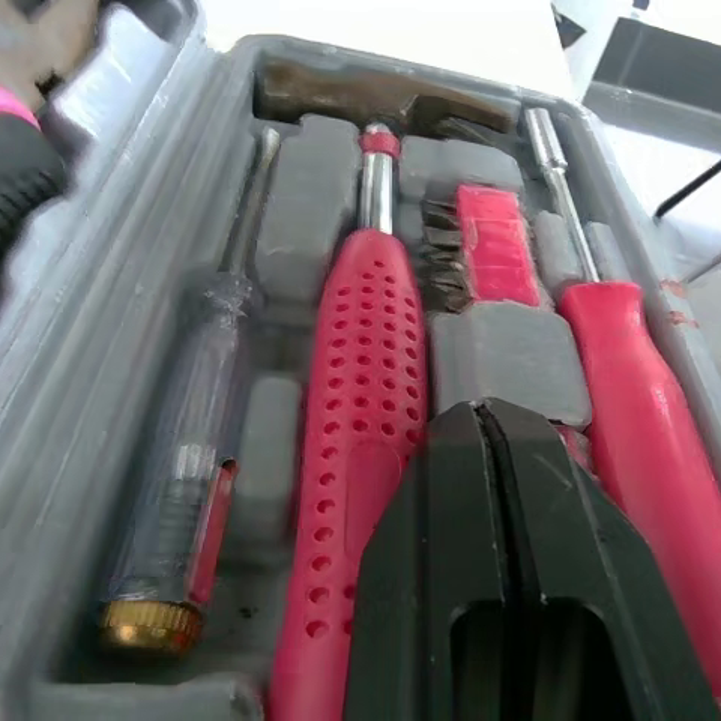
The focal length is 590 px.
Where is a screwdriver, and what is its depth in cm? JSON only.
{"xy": [652, 466], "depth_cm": 10.0}
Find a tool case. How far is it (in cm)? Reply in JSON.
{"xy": [48, 404], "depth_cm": 8.5}
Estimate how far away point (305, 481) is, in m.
0.09
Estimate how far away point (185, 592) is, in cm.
7.5
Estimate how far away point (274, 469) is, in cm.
9.2
